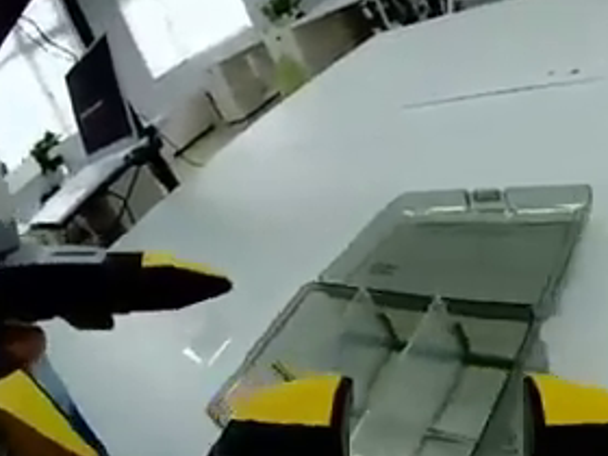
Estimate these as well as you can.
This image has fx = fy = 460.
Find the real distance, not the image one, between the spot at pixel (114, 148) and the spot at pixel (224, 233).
My estimate is 55.9 cm.
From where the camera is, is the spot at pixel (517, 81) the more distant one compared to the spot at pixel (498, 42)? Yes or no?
No
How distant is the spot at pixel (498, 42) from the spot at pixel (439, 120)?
That's roughly 30.1 cm.
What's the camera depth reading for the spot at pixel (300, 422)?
The depth is 8.8 cm.
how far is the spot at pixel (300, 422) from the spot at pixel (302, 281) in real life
Straight line: 32.4 cm.
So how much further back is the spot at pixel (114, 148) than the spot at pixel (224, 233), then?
40.1 cm more distance.
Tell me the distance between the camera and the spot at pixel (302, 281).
The spot at pixel (302, 281) sits about 41.2 cm away.
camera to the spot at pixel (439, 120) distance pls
Estimated at 55.1 cm.
